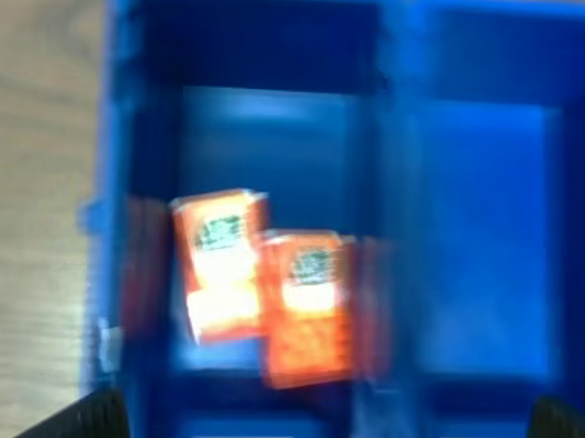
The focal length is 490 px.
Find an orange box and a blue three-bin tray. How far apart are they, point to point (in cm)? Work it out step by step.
Orange box: at (218, 218), depth ~ 20.6 cm
Blue three-bin tray: at (550, 144), depth ~ 23.9 cm
Difference across the image ~ 16.1 cm
Depth difference = 23.9 - 20.6 = 3.3 cm
Distance = sqrt(difference across the image**2 + depth difference**2) = sqrt(16.1**2 + 3.3**2) = 16.4 cm
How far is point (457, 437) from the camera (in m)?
0.20
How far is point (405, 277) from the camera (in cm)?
15.2
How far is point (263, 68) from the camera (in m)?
0.21
